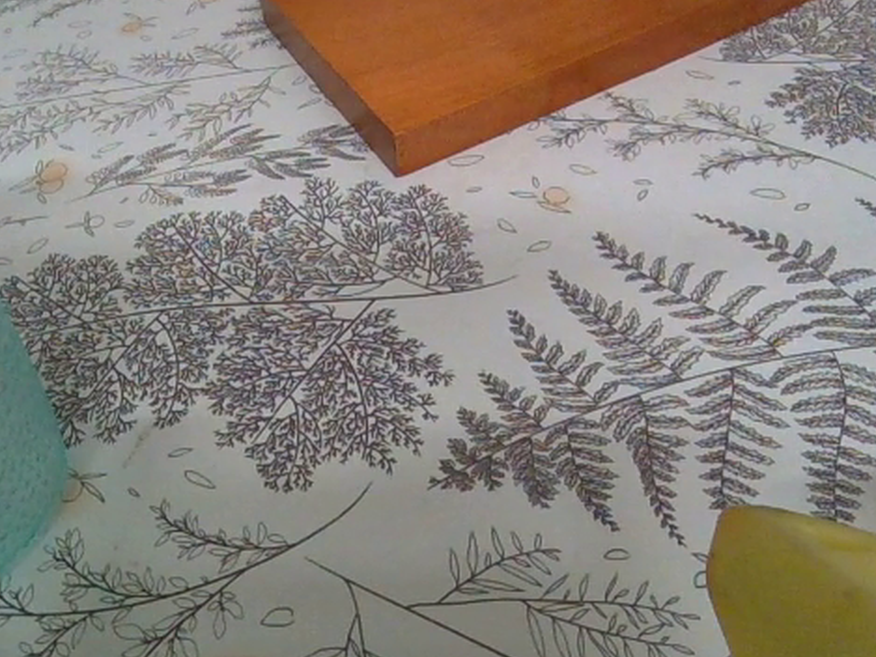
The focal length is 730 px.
- teleop check: sideways distance from claw to the orange wooden board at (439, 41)? [m] Just the number. Positive means right.
= 0.035
- How far in the gripper's pointing direction does the orange wooden board lie beyond the fingertips? [m] Just the number.
= 0.193
- Gripper-frame vertical error to the orange wooden board? [m] Just the number. Use signs: + is up.
= 0.038
